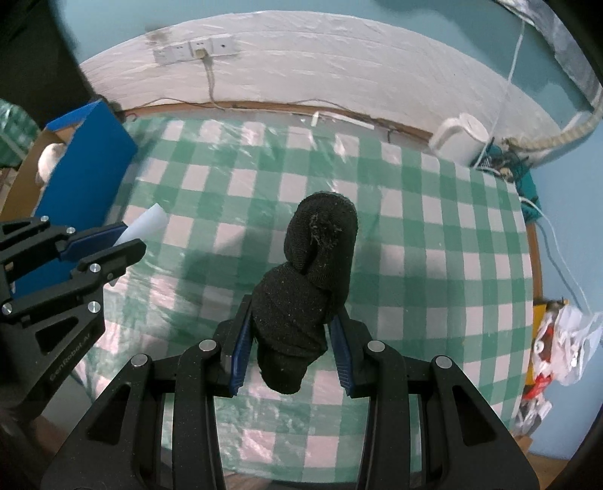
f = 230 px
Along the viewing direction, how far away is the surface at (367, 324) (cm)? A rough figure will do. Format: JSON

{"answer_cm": 22}

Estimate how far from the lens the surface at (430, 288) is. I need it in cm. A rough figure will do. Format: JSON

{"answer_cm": 23}

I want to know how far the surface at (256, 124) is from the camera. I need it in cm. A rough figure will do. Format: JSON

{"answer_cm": 27}

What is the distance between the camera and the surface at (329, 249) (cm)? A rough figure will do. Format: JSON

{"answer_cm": 9}

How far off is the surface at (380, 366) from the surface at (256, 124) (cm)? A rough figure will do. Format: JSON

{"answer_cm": 29}

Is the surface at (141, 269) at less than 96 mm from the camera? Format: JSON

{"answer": false}

